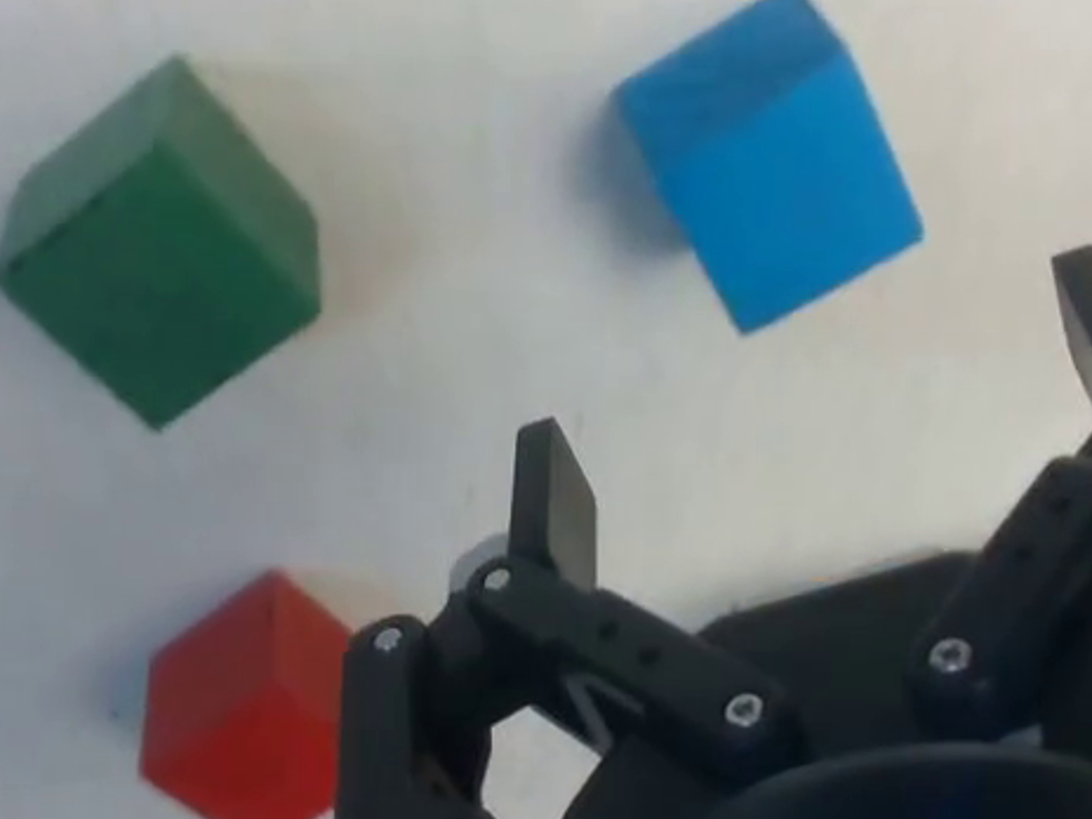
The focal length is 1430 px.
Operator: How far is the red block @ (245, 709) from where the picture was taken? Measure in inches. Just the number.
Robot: 15.1
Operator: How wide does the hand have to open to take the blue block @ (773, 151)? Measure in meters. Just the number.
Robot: 0.049
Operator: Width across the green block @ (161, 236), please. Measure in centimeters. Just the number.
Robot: 6.5
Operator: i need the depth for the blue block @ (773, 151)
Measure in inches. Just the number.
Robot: 12.4
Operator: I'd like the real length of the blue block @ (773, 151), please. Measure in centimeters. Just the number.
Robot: 6.9
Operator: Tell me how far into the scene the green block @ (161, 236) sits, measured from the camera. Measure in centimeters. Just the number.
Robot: 30.0
